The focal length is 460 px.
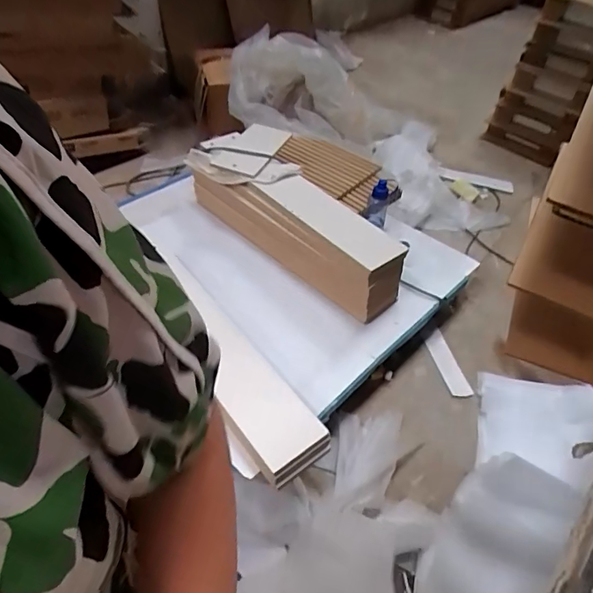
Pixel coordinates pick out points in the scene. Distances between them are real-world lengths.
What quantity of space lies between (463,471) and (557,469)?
12.96 inches

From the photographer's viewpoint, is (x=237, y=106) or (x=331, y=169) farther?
(x=237, y=106)

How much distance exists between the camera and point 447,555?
1.142m

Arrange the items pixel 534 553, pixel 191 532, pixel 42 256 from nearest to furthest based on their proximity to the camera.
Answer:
pixel 42 256
pixel 191 532
pixel 534 553

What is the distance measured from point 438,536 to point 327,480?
32.4 cm

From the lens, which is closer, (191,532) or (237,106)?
(191,532)

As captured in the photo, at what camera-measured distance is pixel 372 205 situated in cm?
186.7

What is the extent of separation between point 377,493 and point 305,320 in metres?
0.669

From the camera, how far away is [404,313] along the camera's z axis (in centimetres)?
151.8

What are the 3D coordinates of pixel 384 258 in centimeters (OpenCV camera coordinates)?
(25.9, -11.1, 134.6)

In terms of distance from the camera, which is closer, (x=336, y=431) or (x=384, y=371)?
(x=336, y=431)

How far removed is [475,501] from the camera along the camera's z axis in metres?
1.270

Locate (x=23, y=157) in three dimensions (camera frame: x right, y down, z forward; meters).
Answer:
(-0.096, -0.049, 0.161)

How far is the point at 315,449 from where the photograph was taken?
3.734 feet

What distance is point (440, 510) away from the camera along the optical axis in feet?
4.151

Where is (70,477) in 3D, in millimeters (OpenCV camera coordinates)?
(-91, 73, 185)

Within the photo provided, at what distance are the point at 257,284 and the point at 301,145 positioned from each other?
2.139 ft

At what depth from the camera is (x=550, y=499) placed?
47.87 inches

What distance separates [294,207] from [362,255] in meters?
0.307

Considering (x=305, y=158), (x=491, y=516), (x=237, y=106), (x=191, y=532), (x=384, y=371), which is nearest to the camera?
(x=191, y=532)

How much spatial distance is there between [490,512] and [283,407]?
642 mm

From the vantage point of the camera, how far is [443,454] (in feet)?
4.593

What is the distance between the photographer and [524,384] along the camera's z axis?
62.89 inches
